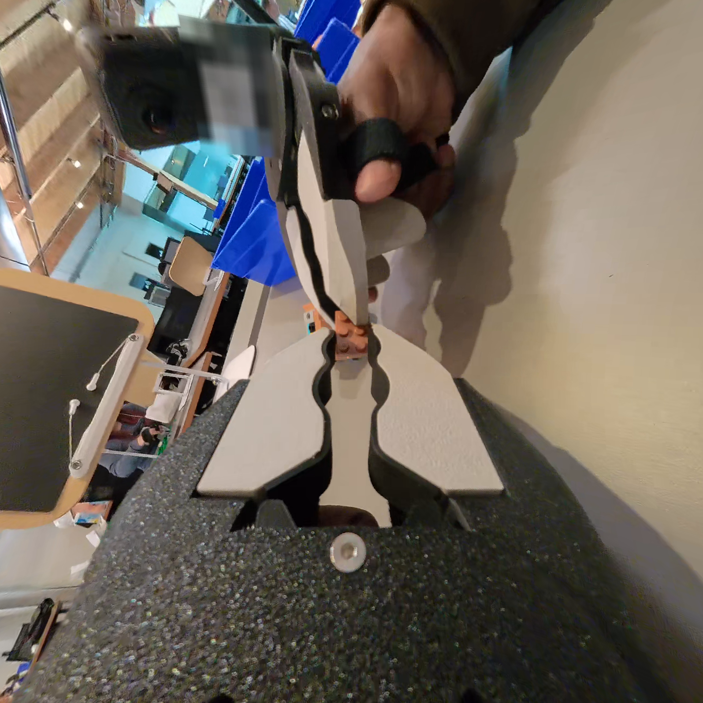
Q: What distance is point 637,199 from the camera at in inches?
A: That's 4.9 in.
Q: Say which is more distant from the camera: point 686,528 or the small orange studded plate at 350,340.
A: Looks like the small orange studded plate at 350,340.
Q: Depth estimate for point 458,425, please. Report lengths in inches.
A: It's 3.1 in away.
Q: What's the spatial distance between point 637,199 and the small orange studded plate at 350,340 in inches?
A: Straight line: 5.3 in.
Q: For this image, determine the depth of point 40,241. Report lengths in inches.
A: Estimated at 195.1 in.
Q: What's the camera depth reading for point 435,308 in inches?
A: Estimated at 7.7 in.
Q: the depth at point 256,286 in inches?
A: Point 256,286 sits about 25.3 in away.
